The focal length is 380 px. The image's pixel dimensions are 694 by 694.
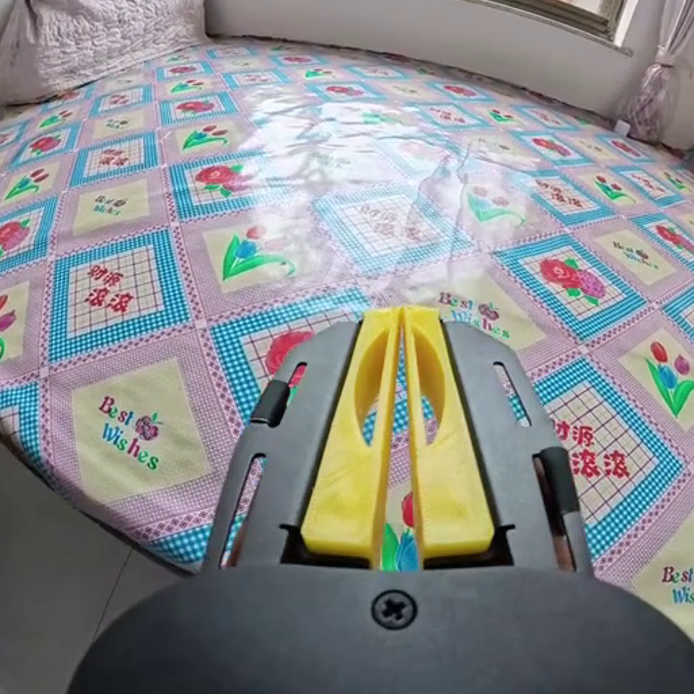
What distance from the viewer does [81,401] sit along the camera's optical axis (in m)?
0.467

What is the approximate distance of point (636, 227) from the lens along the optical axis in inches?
31.86

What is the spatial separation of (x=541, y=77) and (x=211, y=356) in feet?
6.475

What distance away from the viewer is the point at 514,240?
28.30 inches

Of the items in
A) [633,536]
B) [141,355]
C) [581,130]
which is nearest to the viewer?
[633,536]

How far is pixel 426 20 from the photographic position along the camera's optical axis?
1.408 m

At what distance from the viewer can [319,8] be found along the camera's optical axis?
1503 mm

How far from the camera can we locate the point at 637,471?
0.431 metres

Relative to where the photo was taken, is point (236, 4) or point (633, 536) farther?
point (236, 4)

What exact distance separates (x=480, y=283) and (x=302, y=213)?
374 mm

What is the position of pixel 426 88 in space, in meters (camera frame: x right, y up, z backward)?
(0.296, 1.054, -1.304)

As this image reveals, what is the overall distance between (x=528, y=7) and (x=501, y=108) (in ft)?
2.622

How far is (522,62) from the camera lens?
139.9cm

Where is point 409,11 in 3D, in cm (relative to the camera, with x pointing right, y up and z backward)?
(24.1, 163.9, -139.3)

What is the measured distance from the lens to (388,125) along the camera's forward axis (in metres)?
1.029

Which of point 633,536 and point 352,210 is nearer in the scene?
point 633,536

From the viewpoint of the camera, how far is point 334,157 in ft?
2.877

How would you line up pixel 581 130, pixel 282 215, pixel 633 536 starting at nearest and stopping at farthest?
pixel 633 536 → pixel 282 215 → pixel 581 130

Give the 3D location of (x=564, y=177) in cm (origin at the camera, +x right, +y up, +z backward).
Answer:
(63.4, 49.9, -92.6)

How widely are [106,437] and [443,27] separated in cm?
207.5

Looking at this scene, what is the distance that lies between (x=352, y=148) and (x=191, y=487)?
86.3 cm

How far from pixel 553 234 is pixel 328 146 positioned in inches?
24.06

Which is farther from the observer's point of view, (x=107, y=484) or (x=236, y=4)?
(x=236, y=4)
